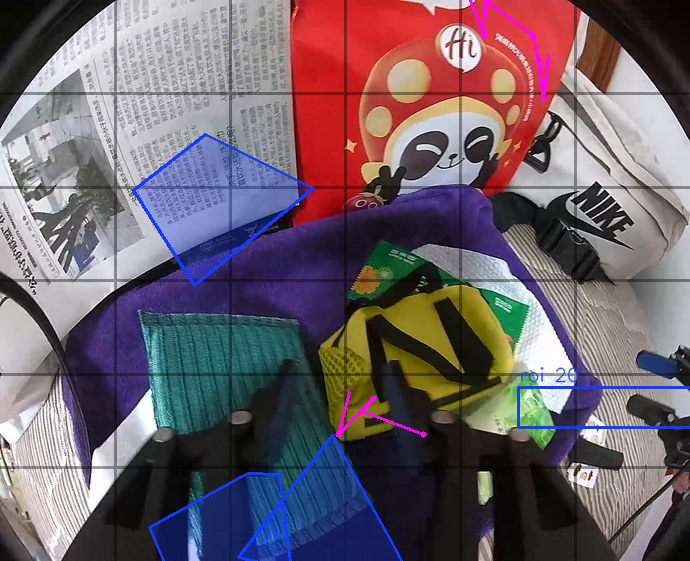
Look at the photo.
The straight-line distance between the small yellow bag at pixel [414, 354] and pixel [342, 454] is 0.065 m.
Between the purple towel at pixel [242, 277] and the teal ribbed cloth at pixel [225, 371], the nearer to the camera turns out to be the teal ribbed cloth.
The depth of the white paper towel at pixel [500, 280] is 0.163 m.
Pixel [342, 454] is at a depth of 0.117 m.
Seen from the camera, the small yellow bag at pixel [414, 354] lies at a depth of 0.136 m.
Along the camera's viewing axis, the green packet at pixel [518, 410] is 0.123 m out.
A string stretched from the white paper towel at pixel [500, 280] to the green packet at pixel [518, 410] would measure 0.090 m.
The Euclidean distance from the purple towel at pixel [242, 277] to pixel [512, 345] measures 0.183 m.
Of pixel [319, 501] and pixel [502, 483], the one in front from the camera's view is pixel [502, 483].
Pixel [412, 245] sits 0.193 m from the camera.
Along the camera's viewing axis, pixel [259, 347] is 0.122 m out.
